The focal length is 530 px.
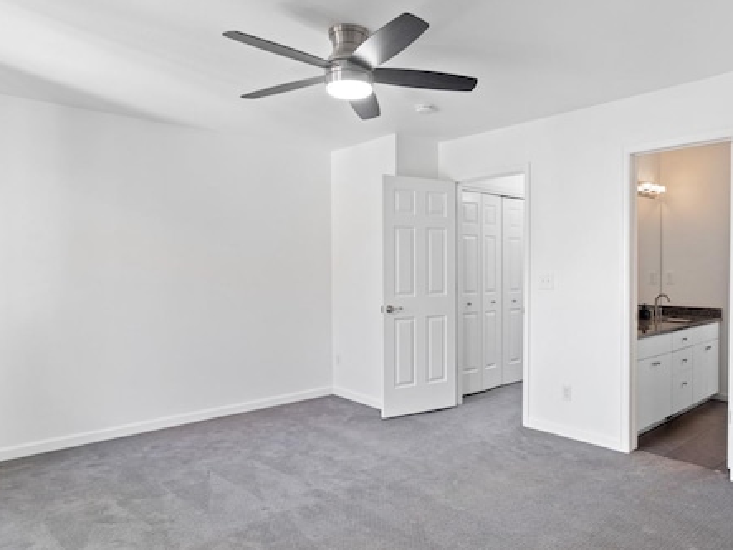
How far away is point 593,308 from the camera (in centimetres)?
376

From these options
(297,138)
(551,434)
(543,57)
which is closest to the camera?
(543,57)

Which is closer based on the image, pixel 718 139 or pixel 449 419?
pixel 718 139

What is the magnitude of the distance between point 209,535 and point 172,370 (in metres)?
2.15

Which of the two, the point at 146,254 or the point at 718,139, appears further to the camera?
the point at 146,254

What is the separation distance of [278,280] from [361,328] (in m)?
0.91

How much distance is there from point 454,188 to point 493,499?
9.24 ft

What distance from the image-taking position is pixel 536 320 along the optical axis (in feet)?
13.6

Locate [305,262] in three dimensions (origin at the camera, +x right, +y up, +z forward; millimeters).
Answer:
(-593, 117, 5324)

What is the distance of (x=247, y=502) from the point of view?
9.85 ft

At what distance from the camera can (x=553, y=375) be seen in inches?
159

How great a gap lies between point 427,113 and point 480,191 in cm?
157

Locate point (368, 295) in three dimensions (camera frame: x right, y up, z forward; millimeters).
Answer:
(26, -201, 5067)

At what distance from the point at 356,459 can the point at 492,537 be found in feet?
4.22

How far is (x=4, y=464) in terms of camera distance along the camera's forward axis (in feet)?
12.4

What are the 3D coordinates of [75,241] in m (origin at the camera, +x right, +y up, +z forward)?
(-2.16, 0.25, 4.16)

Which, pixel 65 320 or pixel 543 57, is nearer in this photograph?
pixel 543 57

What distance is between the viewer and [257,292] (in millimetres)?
5024

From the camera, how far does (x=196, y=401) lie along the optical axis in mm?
4675

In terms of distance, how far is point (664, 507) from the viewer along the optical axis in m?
2.71

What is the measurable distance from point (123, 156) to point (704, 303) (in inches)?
214

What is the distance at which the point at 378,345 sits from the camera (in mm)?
4931

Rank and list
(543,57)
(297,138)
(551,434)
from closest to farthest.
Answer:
(543,57), (551,434), (297,138)
